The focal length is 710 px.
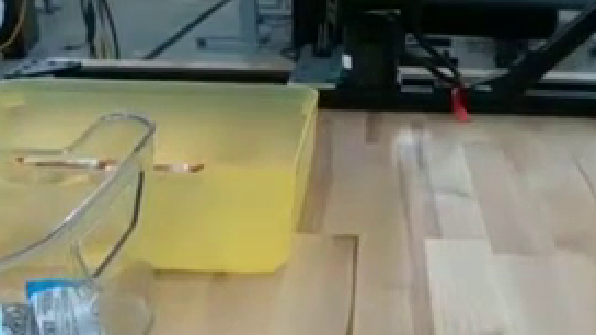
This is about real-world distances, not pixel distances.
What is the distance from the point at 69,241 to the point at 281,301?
16.2cm

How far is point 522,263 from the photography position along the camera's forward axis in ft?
1.427

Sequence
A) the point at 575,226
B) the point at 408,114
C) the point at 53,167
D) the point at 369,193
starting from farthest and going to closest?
1. the point at 408,114
2. the point at 369,193
3. the point at 575,226
4. the point at 53,167

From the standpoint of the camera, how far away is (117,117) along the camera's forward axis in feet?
1.251

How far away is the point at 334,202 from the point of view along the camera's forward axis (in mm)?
524

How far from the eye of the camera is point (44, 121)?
1.980 ft

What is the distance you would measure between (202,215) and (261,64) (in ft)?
1.458

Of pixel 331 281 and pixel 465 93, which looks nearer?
pixel 331 281

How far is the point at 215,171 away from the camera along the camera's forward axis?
0.418m

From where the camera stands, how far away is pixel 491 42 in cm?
104.3

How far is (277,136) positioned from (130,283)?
0.221 m

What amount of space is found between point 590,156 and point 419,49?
221 mm

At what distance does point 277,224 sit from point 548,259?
0.572ft

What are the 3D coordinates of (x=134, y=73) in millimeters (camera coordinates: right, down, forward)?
(-177, -100, 811)

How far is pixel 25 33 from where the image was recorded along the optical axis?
436.4 cm

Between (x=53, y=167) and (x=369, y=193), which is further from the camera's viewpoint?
(x=369, y=193)

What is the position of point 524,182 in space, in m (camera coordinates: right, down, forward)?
(0.180, 0.012, 0.555)

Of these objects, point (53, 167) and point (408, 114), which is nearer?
point (53, 167)

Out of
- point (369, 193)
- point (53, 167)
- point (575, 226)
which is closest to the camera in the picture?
point (53, 167)

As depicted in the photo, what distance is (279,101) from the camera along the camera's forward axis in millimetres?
600

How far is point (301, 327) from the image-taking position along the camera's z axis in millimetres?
376

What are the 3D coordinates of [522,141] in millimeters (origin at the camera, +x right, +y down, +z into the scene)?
(205, -24, 641)

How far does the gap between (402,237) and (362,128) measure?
0.741ft
